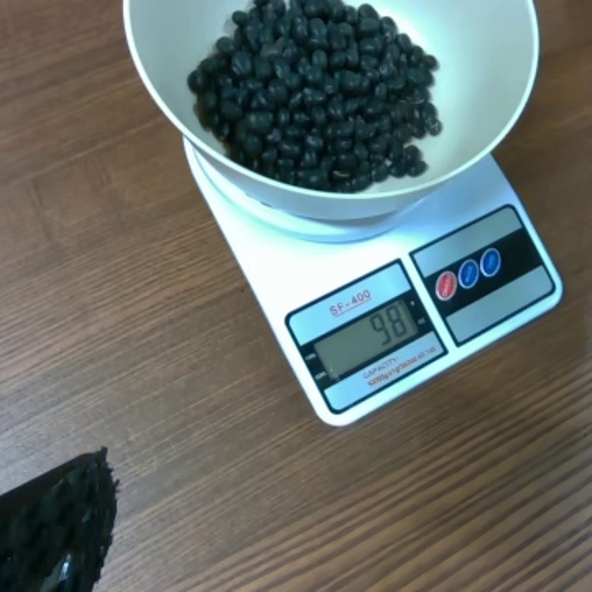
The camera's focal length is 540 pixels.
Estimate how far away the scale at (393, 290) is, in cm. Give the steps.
Physical size ≈ 14.9 cm
Edges: (253, 289), (493, 162)
Apparent size = sqrt((493 - 253)^2 + (289 - 162)^2) = 272 px
Depth = focal length * physical size / apparent size = 540 * 14.9 / 272 = 29.6 cm
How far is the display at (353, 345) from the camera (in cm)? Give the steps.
Physical size ≈ 5.1 cm
Edges: (322, 363), (410, 315)
Apparent size = sqrt((410 - 322)^2 + (363 - 315)^2) = 100 px
Depth = focal length * physical size / apparent size = 540 * 5.1 / 100 = 27.5 cm
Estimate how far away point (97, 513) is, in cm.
9.0
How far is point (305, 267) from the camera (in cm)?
26.9
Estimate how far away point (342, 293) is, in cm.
27.0
